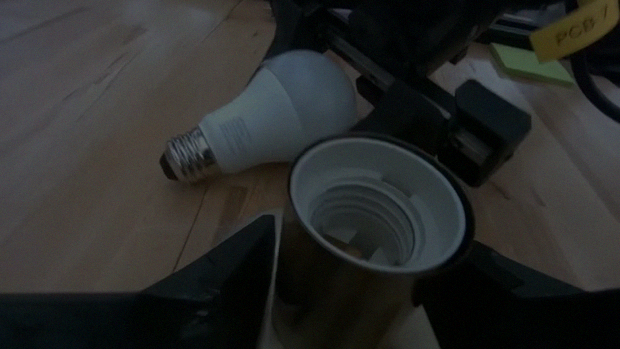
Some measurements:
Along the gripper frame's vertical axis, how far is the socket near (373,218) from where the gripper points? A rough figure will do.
up by 1 cm
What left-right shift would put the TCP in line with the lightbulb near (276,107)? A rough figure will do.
left by 3 cm
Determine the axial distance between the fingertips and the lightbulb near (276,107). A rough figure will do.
about 6 cm
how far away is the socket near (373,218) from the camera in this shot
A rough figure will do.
about 9 cm
